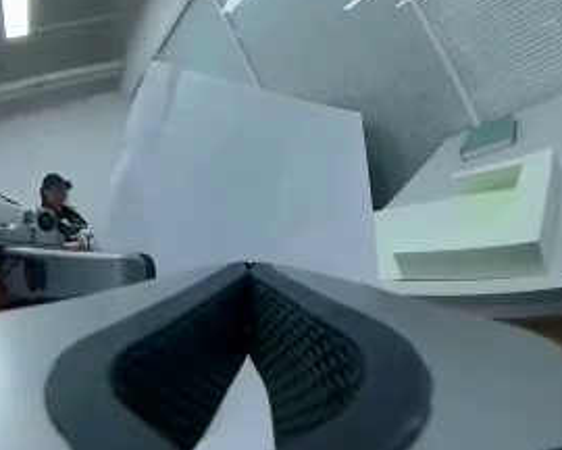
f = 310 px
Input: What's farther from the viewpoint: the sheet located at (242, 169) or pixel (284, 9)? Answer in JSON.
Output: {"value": "pixel (284, 9)"}
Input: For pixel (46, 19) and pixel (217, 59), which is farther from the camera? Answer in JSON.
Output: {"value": "pixel (46, 19)"}
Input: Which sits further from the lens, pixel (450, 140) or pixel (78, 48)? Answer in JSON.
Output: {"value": "pixel (78, 48)"}
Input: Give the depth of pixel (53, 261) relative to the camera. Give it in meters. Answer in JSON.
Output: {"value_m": 0.19}
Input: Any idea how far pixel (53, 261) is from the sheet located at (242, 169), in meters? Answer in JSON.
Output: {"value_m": 0.14}
